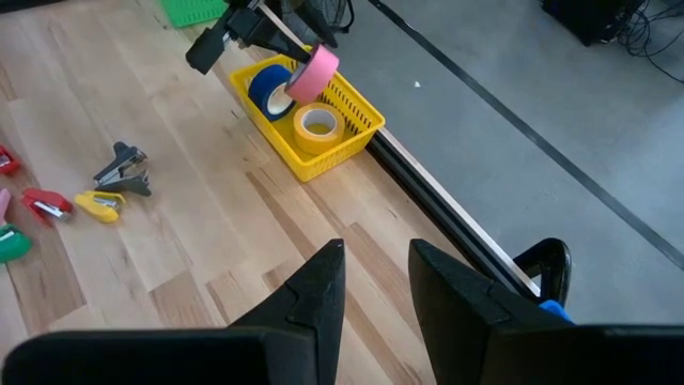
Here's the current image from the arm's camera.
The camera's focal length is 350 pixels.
To center the blue tape roll seen at column 274, row 90 on the tool axis, the gripper moves 9.5 centimetres left and 2.8 centimetres up.
The remaining forward travel before the fingers are even with the yellow tape roll seen at column 316, row 124 is 32.5 centimetres.
Counting only the direction the gripper points, the blue tape roll seen at column 274, row 90 is ahead of the jaw tips by 30.8 centimetres.
Lining my fingers up with the yellow tape roll seen at column 316, row 124 takes a sideways move of 5.0 centimetres left.
